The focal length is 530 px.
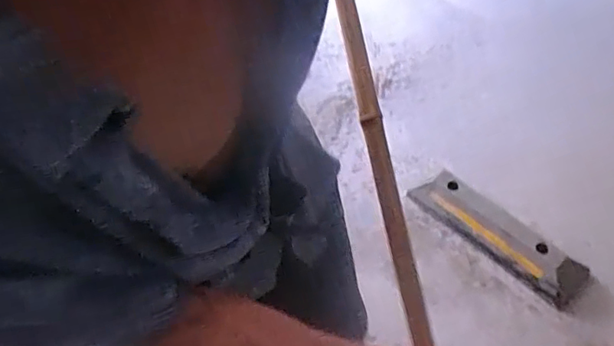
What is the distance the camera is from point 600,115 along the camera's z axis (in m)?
2.07

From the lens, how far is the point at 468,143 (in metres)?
2.01

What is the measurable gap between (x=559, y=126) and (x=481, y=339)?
1.01 metres

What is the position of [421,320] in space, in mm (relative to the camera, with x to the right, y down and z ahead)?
(126, 162, 584)

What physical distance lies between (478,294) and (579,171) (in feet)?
2.52

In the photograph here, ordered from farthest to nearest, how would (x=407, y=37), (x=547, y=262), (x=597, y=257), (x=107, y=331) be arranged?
(x=407, y=37)
(x=597, y=257)
(x=547, y=262)
(x=107, y=331)

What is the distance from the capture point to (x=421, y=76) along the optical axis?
6.988 ft

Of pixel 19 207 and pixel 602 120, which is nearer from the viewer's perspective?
pixel 19 207

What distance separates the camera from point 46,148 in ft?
0.72

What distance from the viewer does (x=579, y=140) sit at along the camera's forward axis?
2.03 m

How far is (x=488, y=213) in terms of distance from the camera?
1.57 m

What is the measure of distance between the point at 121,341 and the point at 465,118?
6.212 ft

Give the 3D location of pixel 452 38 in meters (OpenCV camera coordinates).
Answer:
(0.610, -0.565, 2.240)

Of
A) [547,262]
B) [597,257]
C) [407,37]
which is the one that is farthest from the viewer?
[407,37]

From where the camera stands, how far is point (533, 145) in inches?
79.01

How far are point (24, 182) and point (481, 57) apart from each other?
2205mm

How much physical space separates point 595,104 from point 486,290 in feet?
3.43

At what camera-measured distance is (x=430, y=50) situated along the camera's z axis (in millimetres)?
2193

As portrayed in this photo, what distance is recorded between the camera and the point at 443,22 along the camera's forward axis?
7.496 ft

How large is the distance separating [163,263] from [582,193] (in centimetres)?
189.5

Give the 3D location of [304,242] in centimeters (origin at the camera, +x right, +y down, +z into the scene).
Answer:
(-0.3, 8.3, 64.1)

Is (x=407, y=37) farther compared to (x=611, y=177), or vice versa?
(x=407, y=37)

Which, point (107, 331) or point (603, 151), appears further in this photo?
point (603, 151)
